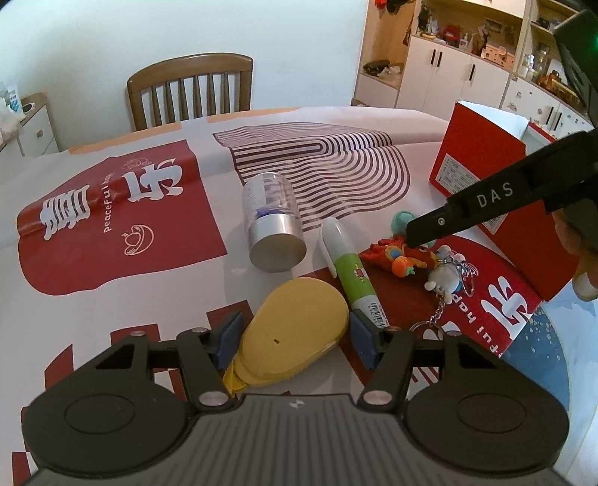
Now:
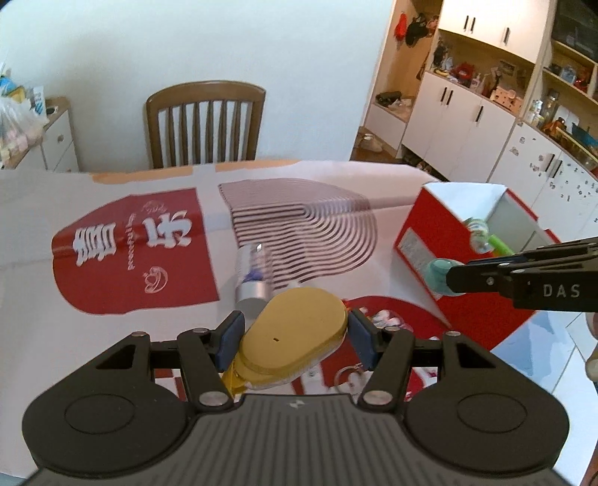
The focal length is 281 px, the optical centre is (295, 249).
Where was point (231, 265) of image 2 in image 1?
[237, 211]
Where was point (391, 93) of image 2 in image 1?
[378, 62]
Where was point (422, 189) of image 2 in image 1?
[457, 104]
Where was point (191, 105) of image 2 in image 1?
[175, 82]
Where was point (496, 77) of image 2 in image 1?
[484, 35]
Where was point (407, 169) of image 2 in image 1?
[417, 113]
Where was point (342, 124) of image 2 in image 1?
[335, 89]
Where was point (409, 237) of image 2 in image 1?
[448, 166]
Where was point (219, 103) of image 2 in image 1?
[204, 77]
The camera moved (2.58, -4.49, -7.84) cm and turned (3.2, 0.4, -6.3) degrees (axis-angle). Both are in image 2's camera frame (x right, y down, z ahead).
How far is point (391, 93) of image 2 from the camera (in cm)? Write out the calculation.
Match in image 1: (378, 62)
Lens distortion: too large to triangulate
Depth ≈ 263.1 cm
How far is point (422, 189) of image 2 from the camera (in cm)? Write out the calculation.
Match in image 1: (457, 104)
Lens distortion: too large to triangulate
Depth ≈ 32.4 cm
